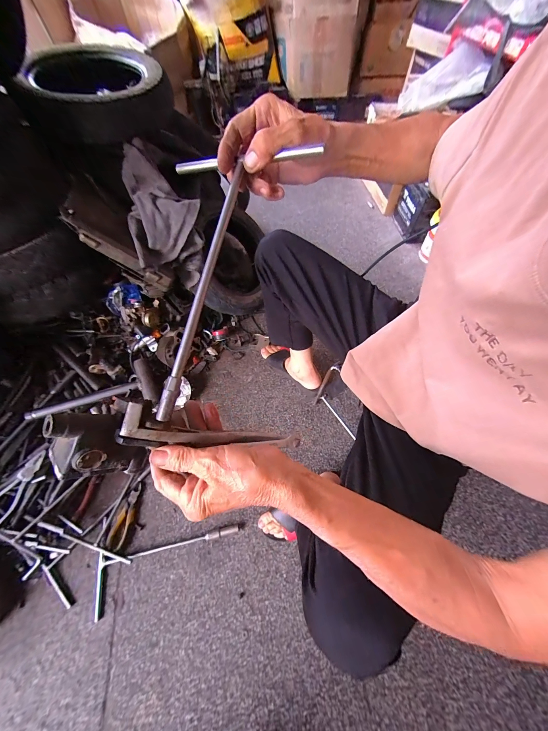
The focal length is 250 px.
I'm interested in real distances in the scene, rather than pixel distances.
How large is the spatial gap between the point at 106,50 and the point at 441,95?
1267 millimetres

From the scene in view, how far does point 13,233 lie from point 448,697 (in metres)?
1.337

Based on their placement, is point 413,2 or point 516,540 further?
point 413,2

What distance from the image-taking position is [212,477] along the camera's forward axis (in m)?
0.203

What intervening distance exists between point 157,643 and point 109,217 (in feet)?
3.302

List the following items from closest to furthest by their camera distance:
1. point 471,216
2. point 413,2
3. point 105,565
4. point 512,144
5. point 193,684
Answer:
point 512,144 → point 471,216 → point 193,684 → point 105,565 → point 413,2

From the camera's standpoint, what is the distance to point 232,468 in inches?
7.98

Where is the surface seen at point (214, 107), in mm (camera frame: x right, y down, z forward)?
(-392, -1680, 1660)

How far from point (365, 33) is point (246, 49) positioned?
767mm

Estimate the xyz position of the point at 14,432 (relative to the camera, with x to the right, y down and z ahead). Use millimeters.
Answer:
(-688, 180, 664)

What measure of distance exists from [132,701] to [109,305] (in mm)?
913

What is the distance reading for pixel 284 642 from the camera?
1.680 feet

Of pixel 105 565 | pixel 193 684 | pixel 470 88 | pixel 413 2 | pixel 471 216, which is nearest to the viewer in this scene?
pixel 471 216

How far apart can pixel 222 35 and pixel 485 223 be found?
2.251 m

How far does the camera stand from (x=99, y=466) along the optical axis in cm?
21.2

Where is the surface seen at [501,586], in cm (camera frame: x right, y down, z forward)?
(17.6, 17.2, 18.8)

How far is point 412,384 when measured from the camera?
1.173 ft

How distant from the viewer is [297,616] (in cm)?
53.0

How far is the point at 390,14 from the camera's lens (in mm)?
1562

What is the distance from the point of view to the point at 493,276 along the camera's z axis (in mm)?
190

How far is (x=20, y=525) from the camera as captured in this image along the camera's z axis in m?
0.594

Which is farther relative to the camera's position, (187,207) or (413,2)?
(413,2)
